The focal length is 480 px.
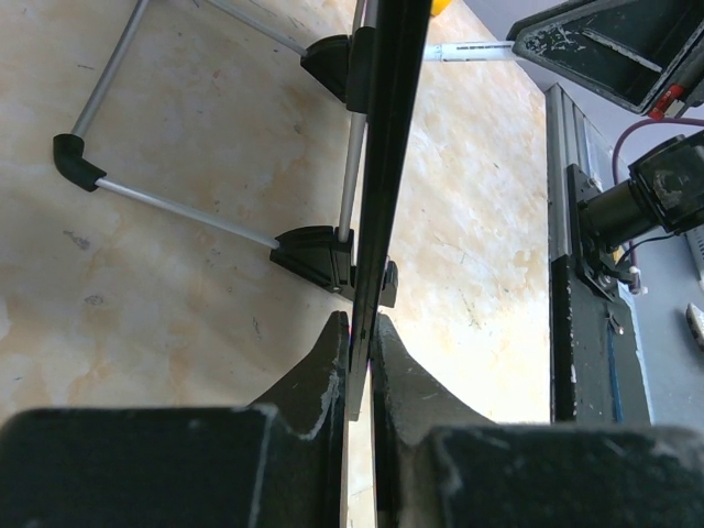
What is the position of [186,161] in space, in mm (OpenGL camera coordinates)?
(-82, 51, -237)

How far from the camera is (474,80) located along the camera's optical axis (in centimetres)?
53.5

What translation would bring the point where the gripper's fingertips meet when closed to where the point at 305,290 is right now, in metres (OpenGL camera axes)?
(-0.027, 0.005, -0.101)

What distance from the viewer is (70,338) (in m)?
0.17

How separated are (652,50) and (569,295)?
0.24 meters

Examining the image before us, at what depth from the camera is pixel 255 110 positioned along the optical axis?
0.28 meters

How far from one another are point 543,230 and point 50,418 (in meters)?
0.50

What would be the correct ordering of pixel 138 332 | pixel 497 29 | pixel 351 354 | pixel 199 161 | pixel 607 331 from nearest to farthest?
pixel 351 354 < pixel 138 332 < pixel 199 161 < pixel 607 331 < pixel 497 29

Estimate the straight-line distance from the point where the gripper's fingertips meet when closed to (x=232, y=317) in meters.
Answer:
0.09

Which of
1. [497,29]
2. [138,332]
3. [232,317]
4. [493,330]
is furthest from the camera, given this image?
[497,29]

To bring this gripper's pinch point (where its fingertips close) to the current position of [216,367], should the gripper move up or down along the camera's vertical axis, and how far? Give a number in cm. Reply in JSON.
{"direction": "down", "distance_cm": 2.5}

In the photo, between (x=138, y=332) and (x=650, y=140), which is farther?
(x=650, y=140)

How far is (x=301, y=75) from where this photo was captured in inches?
12.85

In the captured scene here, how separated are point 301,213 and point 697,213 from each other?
1.318ft

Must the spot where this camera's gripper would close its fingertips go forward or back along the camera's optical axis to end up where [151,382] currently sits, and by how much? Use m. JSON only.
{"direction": "forward", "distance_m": 0.034}

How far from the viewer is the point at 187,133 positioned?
0.802 feet

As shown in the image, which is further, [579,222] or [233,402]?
[579,222]

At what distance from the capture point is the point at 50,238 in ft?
0.60

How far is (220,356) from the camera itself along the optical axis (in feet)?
0.67

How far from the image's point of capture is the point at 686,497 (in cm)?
3.1

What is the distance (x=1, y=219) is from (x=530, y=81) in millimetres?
682

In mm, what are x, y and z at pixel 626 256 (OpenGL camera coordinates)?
(316, 8, -538)

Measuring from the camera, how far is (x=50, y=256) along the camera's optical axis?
180 mm

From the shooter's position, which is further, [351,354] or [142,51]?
[142,51]

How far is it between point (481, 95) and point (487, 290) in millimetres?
270

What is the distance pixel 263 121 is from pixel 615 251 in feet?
1.46

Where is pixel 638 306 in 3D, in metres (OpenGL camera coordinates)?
(0.335, -0.050, -0.546)
